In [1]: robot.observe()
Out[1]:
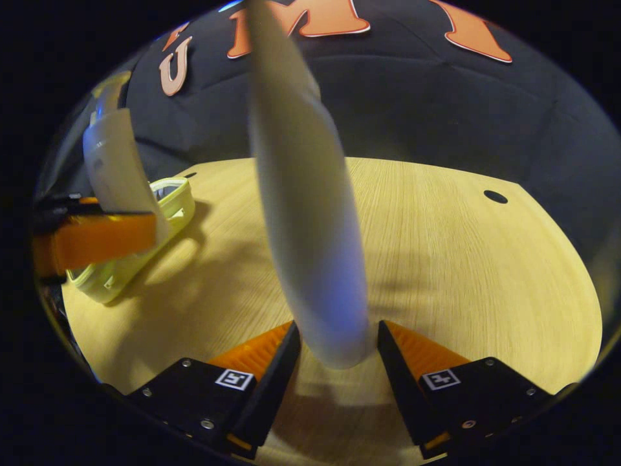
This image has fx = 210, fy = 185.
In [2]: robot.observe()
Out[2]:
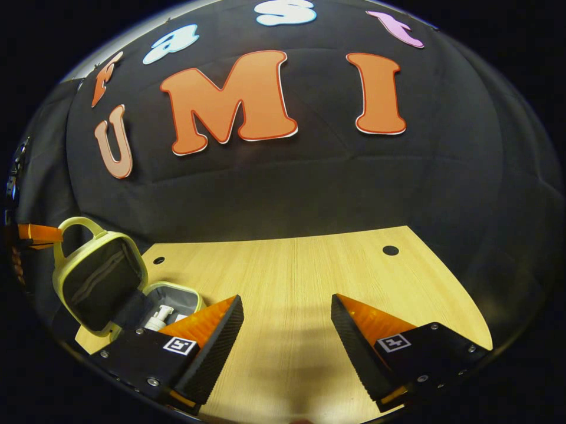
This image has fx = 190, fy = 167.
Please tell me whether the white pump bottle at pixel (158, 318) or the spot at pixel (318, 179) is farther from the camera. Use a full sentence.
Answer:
Of the white pump bottle at pixel (158, 318) and the spot at pixel (318, 179), the more remote from the camera is the spot at pixel (318, 179).
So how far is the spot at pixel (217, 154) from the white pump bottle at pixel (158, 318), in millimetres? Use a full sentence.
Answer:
The distance from the spot at pixel (217, 154) to the white pump bottle at pixel (158, 318) is 528 mm.
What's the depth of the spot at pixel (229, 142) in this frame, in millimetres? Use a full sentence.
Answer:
In camera coordinates, the spot at pixel (229, 142) has a depth of 467 mm.
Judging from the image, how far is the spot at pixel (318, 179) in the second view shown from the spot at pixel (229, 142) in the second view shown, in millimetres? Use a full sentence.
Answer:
The segment joining the spot at pixel (318, 179) in the second view shown and the spot at pixel (229, 142) in the second view shown has a length of 274 mm.
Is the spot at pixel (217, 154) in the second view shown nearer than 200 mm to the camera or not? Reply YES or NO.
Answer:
NO
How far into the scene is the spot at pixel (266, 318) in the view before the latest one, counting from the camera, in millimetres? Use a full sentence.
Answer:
As far as I can tell, the spot at pixel (266, 318) in the view before the latest one is 170 mm from the camera.
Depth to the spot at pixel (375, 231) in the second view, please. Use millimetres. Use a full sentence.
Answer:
The distance between the lens and the spot at pixel (375, 231) in the second view is 639 mm.
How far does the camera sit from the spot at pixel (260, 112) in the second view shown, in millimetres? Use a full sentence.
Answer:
From where the picture was taken, the spot at pixel (260, 112) in the second view shown is about 417 mm away.
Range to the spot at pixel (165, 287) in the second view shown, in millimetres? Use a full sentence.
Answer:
The depth at the spot at pixel (165, 287) in the second view shown is 404 mm.
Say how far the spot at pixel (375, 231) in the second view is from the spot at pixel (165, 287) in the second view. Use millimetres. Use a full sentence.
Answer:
The distance separating the spot at pixel (375, 231) in the second view and the spot at pixel (165, 287) in the second view is roughly 722 mm.
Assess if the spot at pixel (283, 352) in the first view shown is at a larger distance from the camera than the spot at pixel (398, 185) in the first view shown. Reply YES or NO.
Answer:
NO
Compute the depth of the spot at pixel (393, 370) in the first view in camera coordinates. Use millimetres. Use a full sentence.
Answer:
The depth of the spot at pixel (393, 370) in the first view is 86 mm.
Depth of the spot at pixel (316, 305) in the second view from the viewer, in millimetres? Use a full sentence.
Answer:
Seen from the camera, the spot at pixel (316, 305) in the second view lies at a depth of 392 mm.
